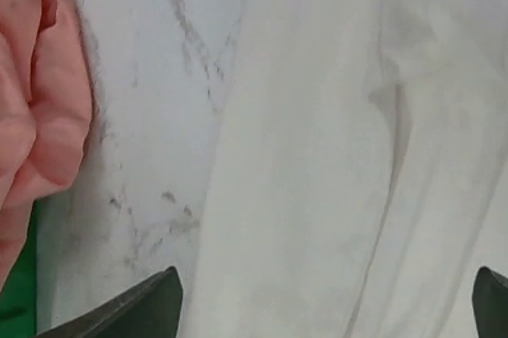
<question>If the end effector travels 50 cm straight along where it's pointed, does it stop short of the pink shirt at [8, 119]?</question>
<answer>No.</answer>
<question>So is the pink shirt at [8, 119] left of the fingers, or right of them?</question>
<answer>Left.</answer>
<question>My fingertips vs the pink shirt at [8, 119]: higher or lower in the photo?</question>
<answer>Lower.</answer>
